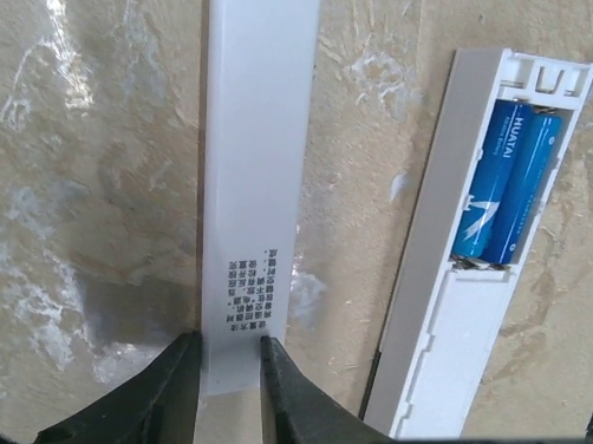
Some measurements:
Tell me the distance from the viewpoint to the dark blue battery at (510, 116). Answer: 4.6 inches
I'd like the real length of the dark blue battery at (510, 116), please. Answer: 1.7 inches
